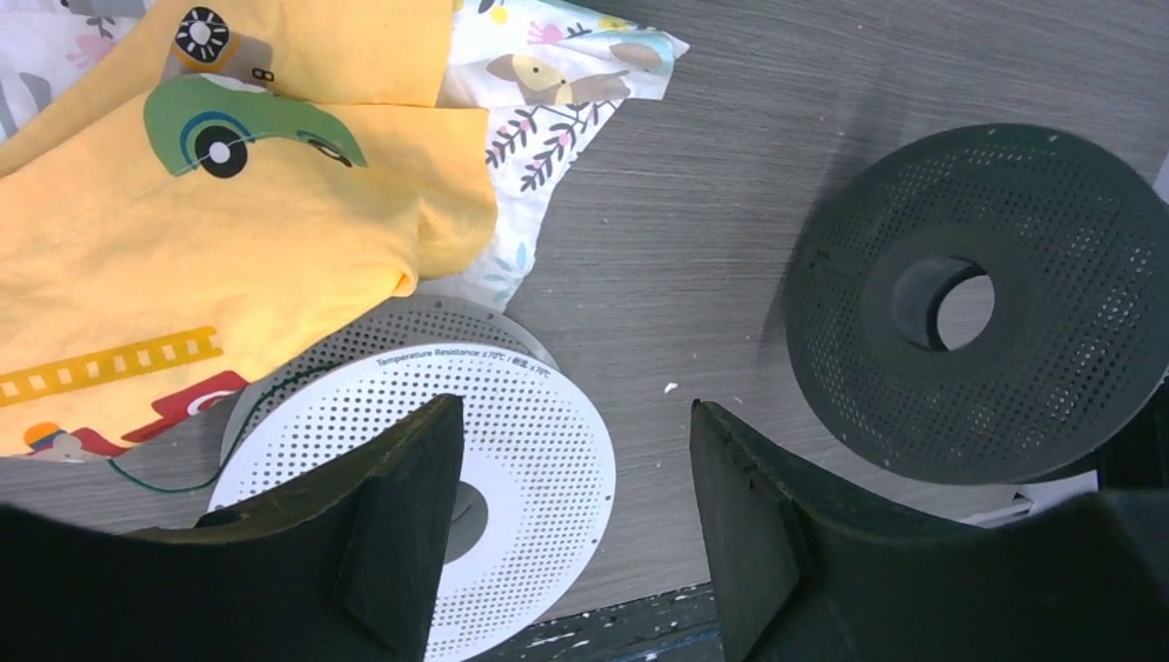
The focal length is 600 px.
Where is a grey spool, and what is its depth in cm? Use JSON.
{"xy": [1000, 200], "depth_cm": 29.8}
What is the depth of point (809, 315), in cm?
38.4
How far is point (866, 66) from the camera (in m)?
0.38
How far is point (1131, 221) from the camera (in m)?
0.26
